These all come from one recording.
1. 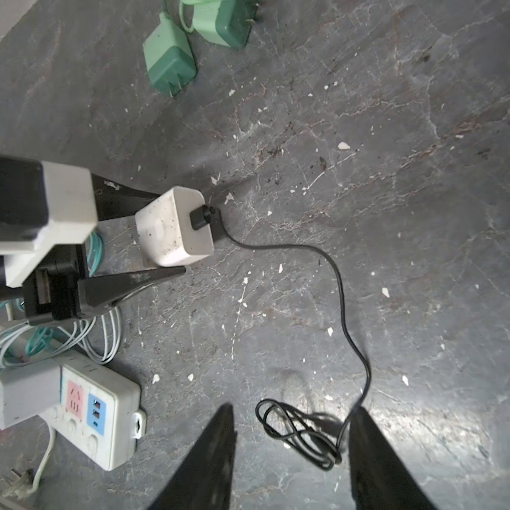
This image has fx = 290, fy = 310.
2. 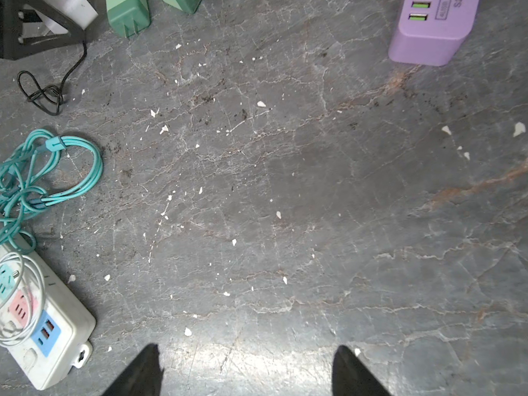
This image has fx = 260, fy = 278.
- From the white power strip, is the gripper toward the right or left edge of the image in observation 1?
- Right.
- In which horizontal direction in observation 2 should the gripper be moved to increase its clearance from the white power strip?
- Right.
